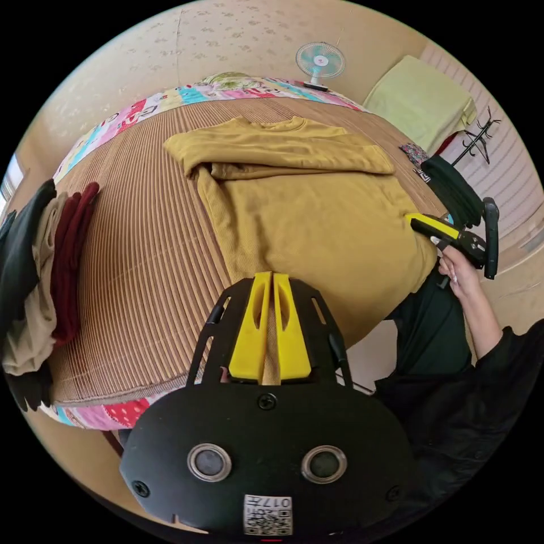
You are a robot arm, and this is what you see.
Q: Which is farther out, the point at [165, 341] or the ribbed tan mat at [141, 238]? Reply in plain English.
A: Given the point at [165, 341] and the ribbed tan mat at [141, 238], the farther one from the lens is the ribbed tan mat at [141, 238].
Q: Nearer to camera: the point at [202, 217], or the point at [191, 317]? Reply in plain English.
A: Weighing the point at [202, 217] against the point at [191, 317] for camera distance, the nearer is the point at [191, 317].
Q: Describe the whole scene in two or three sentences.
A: A fisheye view looks over a black gripper with yellow jaws at a bed covered by a ribbed tan mat, where a mustard-yellow top is spread out with a sleeve folded across it. Folded dark, beige and dark red clothes sit on the left, and a person in dark clothing holds another gripper on the right. A fan stands near the patterned wall in the background.
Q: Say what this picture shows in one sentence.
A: A mustard-yellow long-sleeved top lies partly folded on a bed while a person holds a black and yellow gripper at its edge.
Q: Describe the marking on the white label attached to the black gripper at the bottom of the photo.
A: A printed code with black characters
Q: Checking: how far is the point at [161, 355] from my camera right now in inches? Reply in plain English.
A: The range from the camera to the point at [161, 355] is 5.2 inches.
